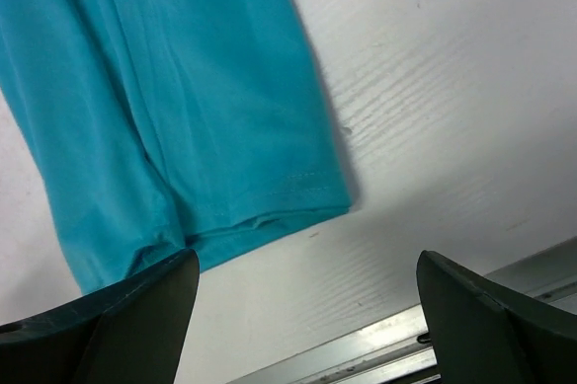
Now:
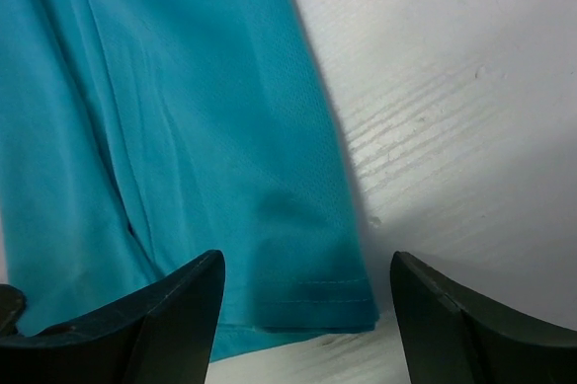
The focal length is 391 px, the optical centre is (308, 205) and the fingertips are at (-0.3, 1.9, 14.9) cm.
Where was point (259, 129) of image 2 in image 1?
[251, 62]
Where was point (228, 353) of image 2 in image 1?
[234, 253]
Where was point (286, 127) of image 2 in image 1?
[272, 59]
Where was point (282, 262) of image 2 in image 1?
[273, 163]
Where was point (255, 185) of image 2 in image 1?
[249, 106]
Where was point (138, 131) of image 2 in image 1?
[150, 74]
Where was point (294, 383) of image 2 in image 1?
[289, 268]
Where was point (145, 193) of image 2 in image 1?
[158, 125]
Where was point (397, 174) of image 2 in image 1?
[362, 90]
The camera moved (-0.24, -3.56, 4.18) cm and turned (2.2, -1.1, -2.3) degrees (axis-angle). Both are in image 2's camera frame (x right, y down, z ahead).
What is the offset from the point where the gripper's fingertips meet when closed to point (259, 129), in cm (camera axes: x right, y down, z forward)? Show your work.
Match in image 1: (251, 62)
Lens distortion: small
With the camera's turn undone = (251, 62) rotated by (-2.2, 1.1, 2.3) degrees = (265, 77)
Parallax in y = 77 - 129 = -52 px
Pixels from centre = 77 - 205 = -128 px
Depth = (focal length · move down - pixels from centre · move ahead) / parallax = (391 · (-3.56) - (-128) · 4.18) / (-52) = (-1391.96 - (-535.04)) / (-52) = -856.92 / (-52) = 16.5 cm
Right of the camera = (x - centre x) · depth / focal length = (259 - 308) · 16.5 / 391 = -2.1 cm
Down from the camera = (y - centre y) · depth / focal length = (129 - 205) · 16.5 / 391 = -3.2 cm
From the fingertips = (right, down, depth) - fingertips = (-2.1, -3.2, 16.5) - (-0.3, 1.9, 14.9) = (-1.8, -5.1, 1.6) cm
Between the fingers? no
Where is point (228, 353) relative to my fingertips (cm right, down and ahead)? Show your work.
Match in image 1: (234, 253)
Lens distortion: small
With the camera's turn undone = (234, 253) rotated by (-2.2, 1.1, 2.3) degrees = (239, 265)
Parallax in y = 265 - 353 = -88 px
Pixels from centre = 265 - 205 = 60 px
Depth = (focal length · move down - pixels from centre · move ahead) / parallax = (391 · (-3.56) - 60 · 4.18) / (-88) = (-1391.96 - 250.8) / (-88) = -1642.76 / (-88) = 18.7 cm
Right of the camera = (x - centre x) · depth / focal length = (228 - 308) · 18.7 / 391 = -3.8 cm
Down from the camera = (y - centre y) · depth / focal length = (353 - 205) · 18.7 / 391 = 7.1 cm
From the fingertips = (right, down, depth) - fingertips = (-3.8, 7.1, 18.7) - (-0.3, 1.9, 14.9) = (-3.5, 5.2, 3.8) cm
Between the fingers? no
